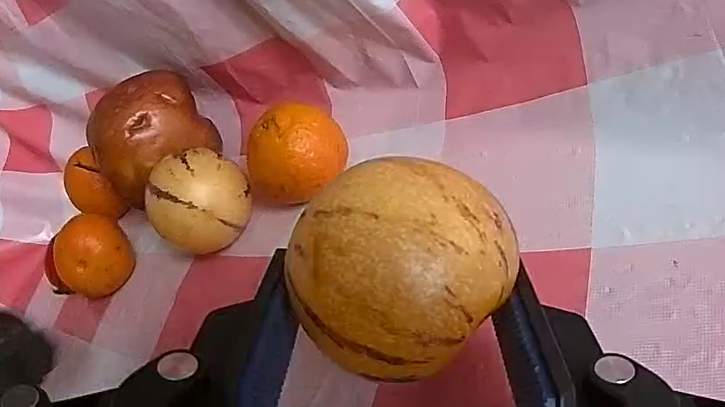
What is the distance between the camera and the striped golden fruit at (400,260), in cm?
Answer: 9.3 cm
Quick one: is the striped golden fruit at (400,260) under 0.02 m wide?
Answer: no
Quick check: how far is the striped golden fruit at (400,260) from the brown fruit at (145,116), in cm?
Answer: 17.7 cm
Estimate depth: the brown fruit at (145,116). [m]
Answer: 0.227 m
